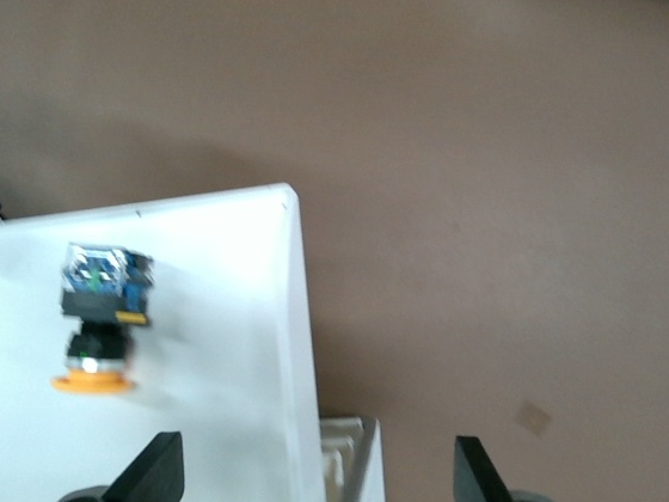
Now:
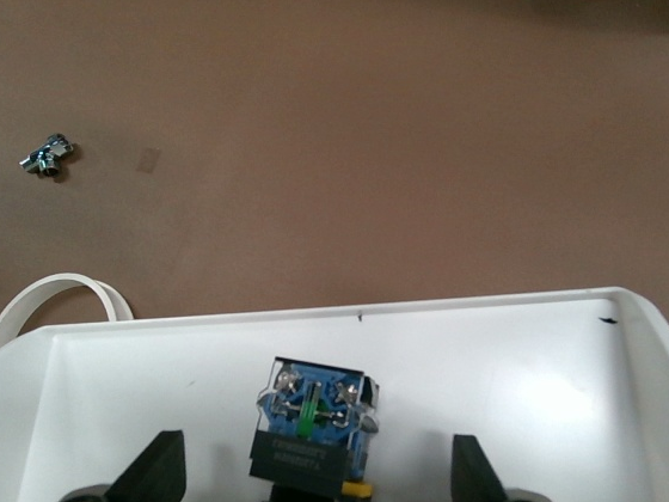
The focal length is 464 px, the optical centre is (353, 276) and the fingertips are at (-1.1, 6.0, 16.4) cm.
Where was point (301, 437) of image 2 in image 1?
[91, 291]
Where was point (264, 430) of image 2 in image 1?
[68, 288]
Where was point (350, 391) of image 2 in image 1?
[120, 262]
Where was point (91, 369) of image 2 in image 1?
out of view
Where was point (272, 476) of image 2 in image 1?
[77, 313]
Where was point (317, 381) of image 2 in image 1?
[98, 257]
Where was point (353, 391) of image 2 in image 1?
[121, 262]
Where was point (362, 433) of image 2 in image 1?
[134, 286]
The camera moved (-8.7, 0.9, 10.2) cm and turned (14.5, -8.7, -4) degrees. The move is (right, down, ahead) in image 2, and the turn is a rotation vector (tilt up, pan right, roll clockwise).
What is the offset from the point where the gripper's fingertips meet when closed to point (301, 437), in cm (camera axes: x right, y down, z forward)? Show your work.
Same point in image 1: (91, 291)
Lens distortion: small
Corrected for the turn = (91, 291) rotated by (-14.5, 8.7, 4) degrees = (166, 391)
Disparity in x = 166 - 301 = -135 px
Pixels from centre = 166 - 353 = -187 px
Depth = (focal length · move right - pixels from centre · move ahead) / disparity = (464 · (-8.7) - (-187) · 10.2) / (-135) = (-4036.8 - (-1907.4)) / (-135) = -2129.4 / (-135) = 15.8 cm
Right of the camera = (x - centre x) · depth / focal length = (301 - 353) · 15.8 / 464 = -1.8 cm
Down from the camera = (y - centre y) · depth / focal length = (437 - 276) · 15.8 / 464 = 5.5 cm
From the fingertips = (right, down, depth) - fingertips = (-1.8, 5.5, 15.8) - (-1.1, 6.0, 16.4) = (-0.7, -0.5, -0.6) cm
Between the fingers? yes
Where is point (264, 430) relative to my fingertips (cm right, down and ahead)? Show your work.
Same point in image 1: (68, 288)
Lens distortion: small
Corrected for the turn = (68, 288) rotated by (-14.5, 8.7, 4) degrees = (146, 386)
Disparity in x = 146 - 264 = -118 px
Pixels from centre = 146 - 353 = -207 px
Depth = (focal length · move right - pixels from centre · move ahead) / disparity = (464 · (-8.7) - (-207) · 10.2) / (-118) = (-4036.8 - (-2111.4)) / (-118) = -1925.4 / (-118) = 16.3 cm
Right of the camera = (x - centre x) · depth / focal length = (264 - 353) · 16.3 / 464 = -3.1 cm
Down from the camera = (y - centre y) · depth / focal length = (430 - 276) · 16.3 / 464 = 5.4 cm
From the fingertips = (right, down, depth) - fingertips = (-3.1, 5.4, 16.3) - (-1.1, 6.0, 16.4) = (-2.0, -0.6, -0.1) cm
Between the fingers? maybe
